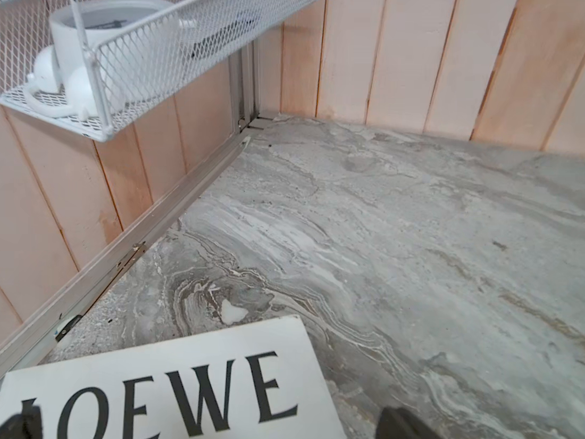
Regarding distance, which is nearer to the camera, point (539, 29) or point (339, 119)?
point (539, 29)

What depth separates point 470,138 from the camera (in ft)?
1.486

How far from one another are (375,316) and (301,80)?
0.326 metres

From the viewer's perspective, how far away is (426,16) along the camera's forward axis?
15.98 inches

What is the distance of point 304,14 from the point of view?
0.437 meters

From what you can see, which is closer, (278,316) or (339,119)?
(278,316)

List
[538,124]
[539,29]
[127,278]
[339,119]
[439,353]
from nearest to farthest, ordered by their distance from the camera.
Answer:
[439,353] < [127,278] < [539,29] < [538,124] < [339,119]

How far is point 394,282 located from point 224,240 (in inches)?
5.34

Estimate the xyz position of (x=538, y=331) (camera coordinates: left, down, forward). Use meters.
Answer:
(-0.146, 0.064, 0.263)

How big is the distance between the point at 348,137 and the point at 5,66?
0.348 m

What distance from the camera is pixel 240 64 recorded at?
0.461 meters

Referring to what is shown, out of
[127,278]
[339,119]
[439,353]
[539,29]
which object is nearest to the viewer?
[439,353]

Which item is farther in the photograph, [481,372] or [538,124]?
[538,124]

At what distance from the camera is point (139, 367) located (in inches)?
8.54

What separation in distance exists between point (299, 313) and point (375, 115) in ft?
0.998

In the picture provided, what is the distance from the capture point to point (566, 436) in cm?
21.8

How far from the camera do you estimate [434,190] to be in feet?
1.206

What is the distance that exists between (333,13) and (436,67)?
12.7 cm

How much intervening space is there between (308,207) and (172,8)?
0.658 ft

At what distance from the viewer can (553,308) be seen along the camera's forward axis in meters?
0.276

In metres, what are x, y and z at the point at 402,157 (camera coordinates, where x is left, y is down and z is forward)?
(-0.109, -0.061, 0.408)

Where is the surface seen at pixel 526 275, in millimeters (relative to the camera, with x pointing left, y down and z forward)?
(-158, 37, 295)

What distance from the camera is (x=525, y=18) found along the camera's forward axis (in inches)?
15.21
